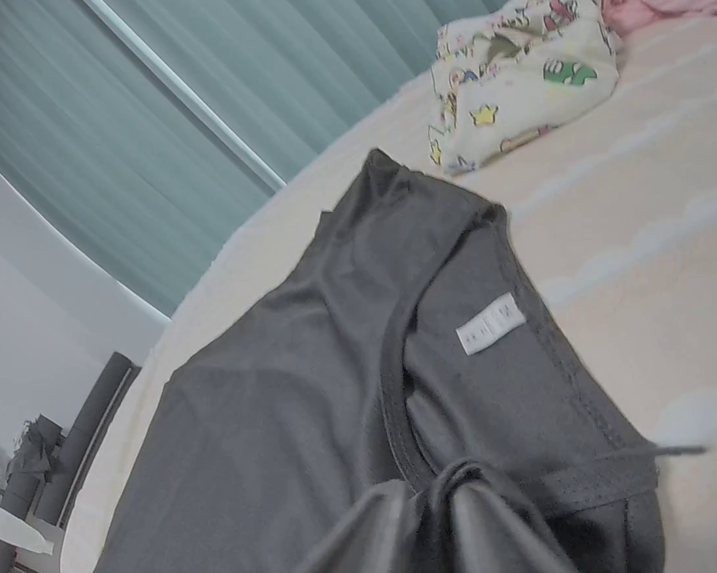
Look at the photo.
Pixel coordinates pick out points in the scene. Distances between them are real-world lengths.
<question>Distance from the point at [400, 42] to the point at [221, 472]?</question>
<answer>Straight line: 159.9cm.</answer>
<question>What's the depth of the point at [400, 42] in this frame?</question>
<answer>127.1cm or so.</answer>
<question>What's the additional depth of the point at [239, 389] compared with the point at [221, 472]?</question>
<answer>Close to 8.2cm.</answer>
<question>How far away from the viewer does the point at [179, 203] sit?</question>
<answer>188.2cm or so.</answer>
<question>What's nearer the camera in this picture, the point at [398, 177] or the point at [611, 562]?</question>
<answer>That's the point at [611, 562].</answer>
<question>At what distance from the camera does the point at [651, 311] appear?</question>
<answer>9.6cm.</answer>
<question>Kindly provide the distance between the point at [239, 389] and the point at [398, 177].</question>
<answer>Straight line: 25.6cm.</answer>
